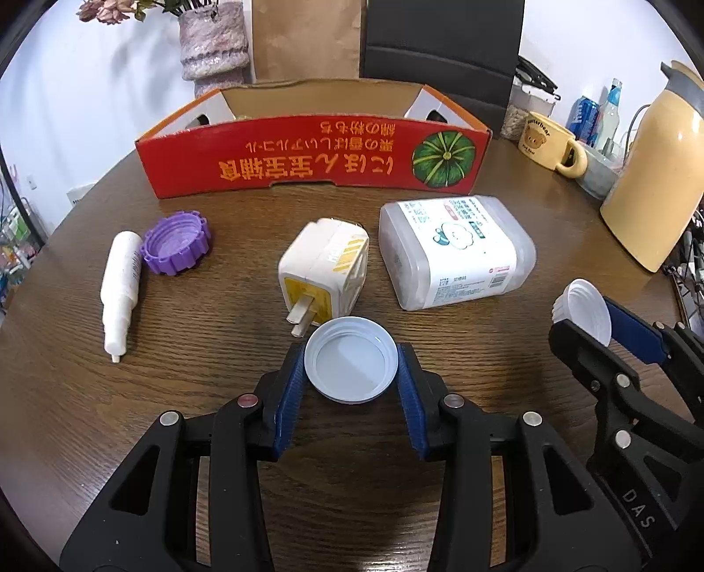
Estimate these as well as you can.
how far between the surface at (298, 449) and the surface at (159, 170)
Tell me briefly. It's about 0.257 m.
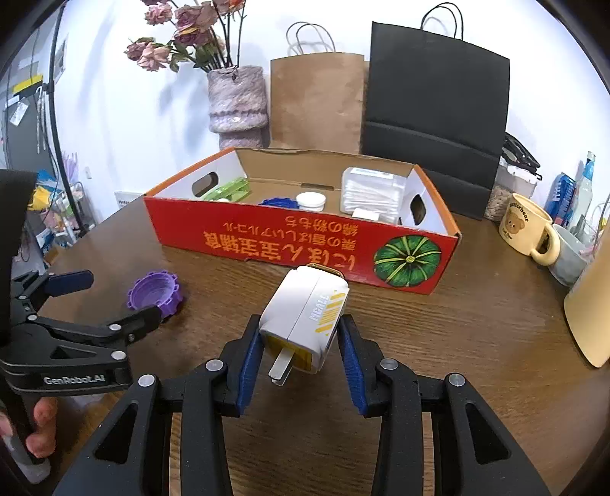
how far between the surface at (212, 139) and the surface at (367, 389)
Tell me briefly. It's about 0.686 m.
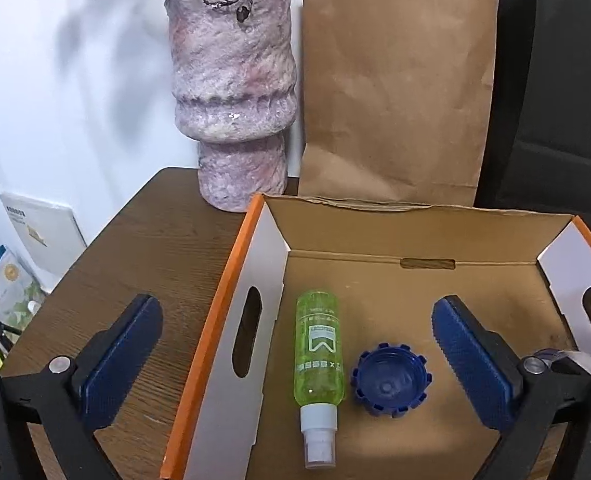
how far between the surface at (364, 145) and the surface at (392, 414)
Tell me briefly. It's about 0.257 m.
